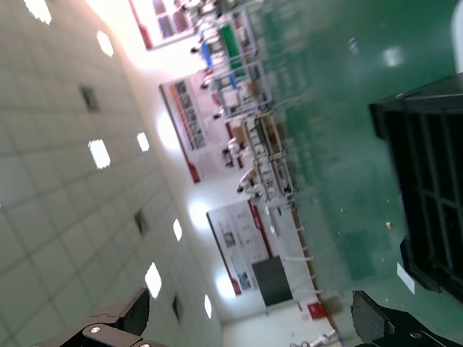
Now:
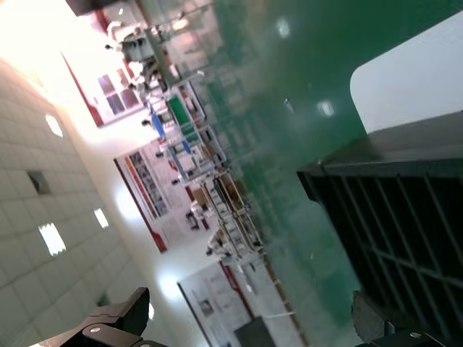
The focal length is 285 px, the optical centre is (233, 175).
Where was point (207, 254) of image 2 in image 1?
[238, 191]
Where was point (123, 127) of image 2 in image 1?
[171, 53]
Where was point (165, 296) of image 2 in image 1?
[193, 222]
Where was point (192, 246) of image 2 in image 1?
[224, 182]
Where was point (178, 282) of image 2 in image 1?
[207, 212]
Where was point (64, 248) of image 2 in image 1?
[109, 163]
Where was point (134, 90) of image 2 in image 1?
[186, 13]
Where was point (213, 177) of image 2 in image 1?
[255, 117]
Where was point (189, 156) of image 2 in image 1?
[234, 92]
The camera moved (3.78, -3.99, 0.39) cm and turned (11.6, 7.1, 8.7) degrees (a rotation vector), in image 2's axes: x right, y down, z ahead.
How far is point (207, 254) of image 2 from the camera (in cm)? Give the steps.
In image 1: (238, 191)
Lens distortion: small
Corrected for the turn = (238, 191) rotated by (-11.6, -7.1, -8.7) degrees = (209, 252)
Parallax in x = 209 - 207 = 2 px, too small to triangulate
Depth by eye ~ 709.5 cm
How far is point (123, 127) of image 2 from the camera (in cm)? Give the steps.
In image 1: (171, 53)
Lens distortion: small
Corrected for the turn = (171, 53) rotated by (-11.6, -7.1, -8.7) degrees = (124, 126)
Parallax in x = 124 - 123 = 1 px, too small to triangulate
Depth by eye ~ 699.2 cm
